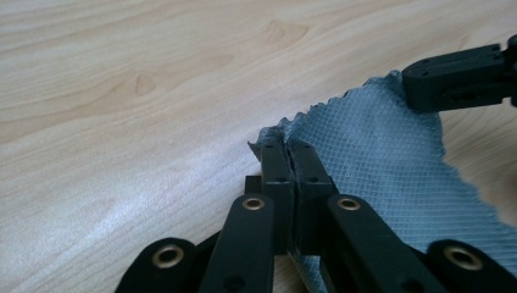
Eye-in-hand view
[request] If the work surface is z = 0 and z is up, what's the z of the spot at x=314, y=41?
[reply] about 0 mm
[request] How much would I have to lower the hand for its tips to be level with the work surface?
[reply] about 27 mm
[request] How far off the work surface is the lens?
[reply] about 127 mm
